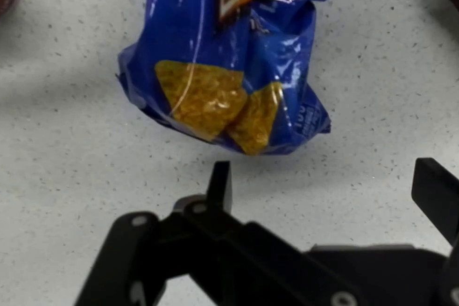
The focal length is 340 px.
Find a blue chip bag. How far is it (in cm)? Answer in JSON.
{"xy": [215, 64], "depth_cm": 13.1}
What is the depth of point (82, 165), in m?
0.241
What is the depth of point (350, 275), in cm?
8.7
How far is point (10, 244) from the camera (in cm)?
27.9
